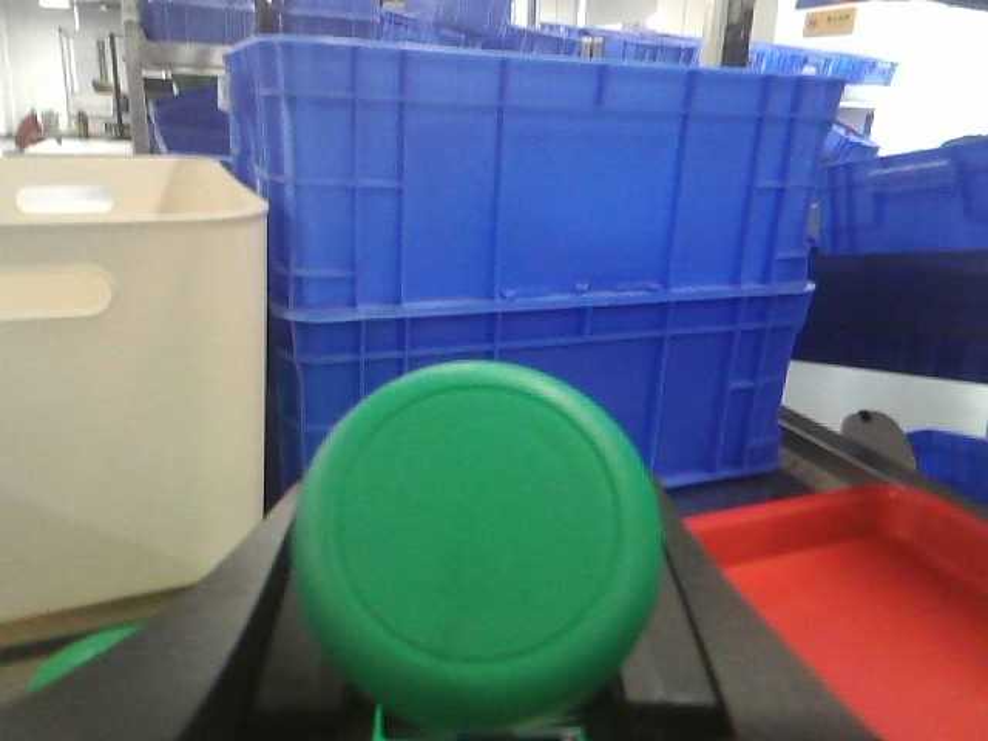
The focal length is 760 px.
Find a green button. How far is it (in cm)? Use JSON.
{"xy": [477, 541], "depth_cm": 7.3}
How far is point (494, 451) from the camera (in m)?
0.078
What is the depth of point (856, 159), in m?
0.908
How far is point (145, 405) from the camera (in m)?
0.405
